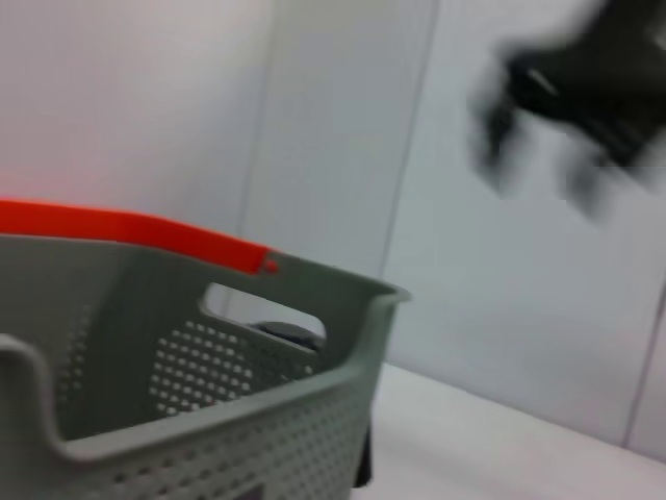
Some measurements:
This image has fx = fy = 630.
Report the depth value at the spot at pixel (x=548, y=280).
33.7 in

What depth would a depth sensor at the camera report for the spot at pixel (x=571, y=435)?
31.8 in

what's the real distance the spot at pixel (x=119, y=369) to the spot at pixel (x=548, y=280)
23.1 in

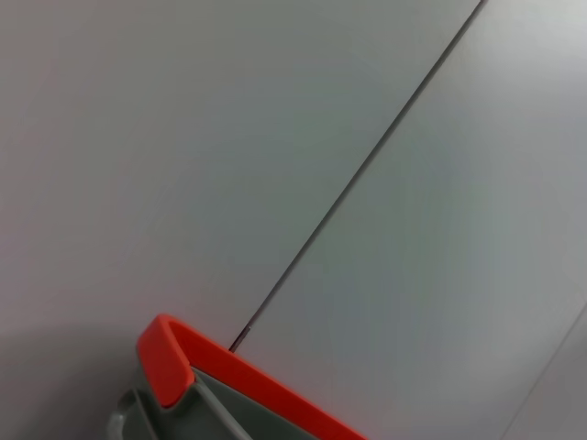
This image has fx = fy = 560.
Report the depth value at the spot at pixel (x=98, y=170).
16.2 in

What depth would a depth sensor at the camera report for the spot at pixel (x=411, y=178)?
21.7 in

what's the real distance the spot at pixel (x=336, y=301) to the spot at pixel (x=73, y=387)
9.4 in

